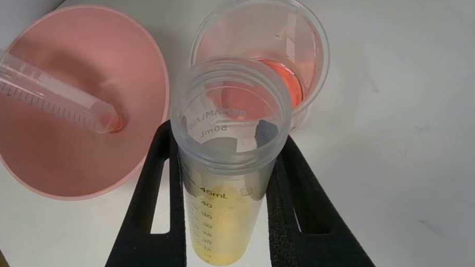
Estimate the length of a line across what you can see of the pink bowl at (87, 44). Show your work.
Physical span ≈ 14.9 cm
Opposite edges: (32, 190), (123, 13)
Apparent span = √((123 − 32)² + (190 − 13)²) = 199 px
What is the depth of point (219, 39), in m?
0.225
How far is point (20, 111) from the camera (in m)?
0.288
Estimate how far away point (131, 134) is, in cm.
31.3
